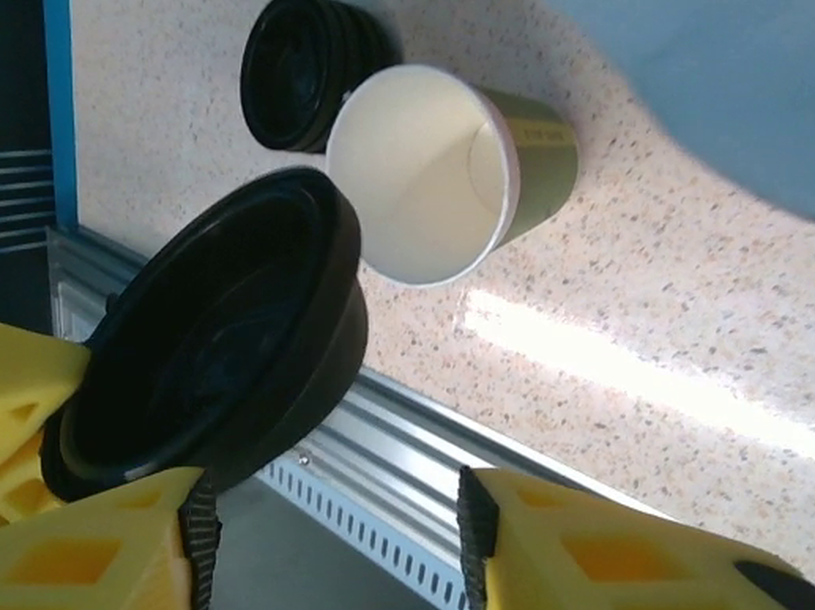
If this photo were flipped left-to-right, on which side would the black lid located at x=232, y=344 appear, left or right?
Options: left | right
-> right
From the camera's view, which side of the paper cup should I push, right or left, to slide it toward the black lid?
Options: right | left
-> right
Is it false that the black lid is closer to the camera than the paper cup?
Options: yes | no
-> no
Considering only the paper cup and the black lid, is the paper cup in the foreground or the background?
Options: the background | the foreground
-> the background
